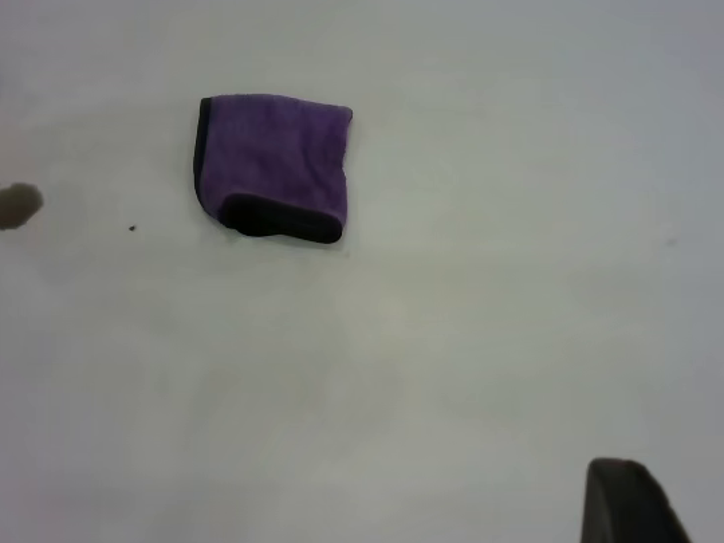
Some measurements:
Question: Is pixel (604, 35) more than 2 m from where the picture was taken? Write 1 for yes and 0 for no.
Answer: 0

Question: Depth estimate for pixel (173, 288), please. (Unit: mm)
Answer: I'd estimate 543 mm.

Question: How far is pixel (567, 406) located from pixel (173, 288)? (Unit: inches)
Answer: Roughly 10.4 in.

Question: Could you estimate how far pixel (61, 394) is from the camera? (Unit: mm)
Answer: The camera is 504 mm from pixel (61, 394).

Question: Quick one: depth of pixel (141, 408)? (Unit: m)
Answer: 0.499 m.

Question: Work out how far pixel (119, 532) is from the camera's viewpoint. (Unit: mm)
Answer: Roughly 460 mm from the viewpoint.

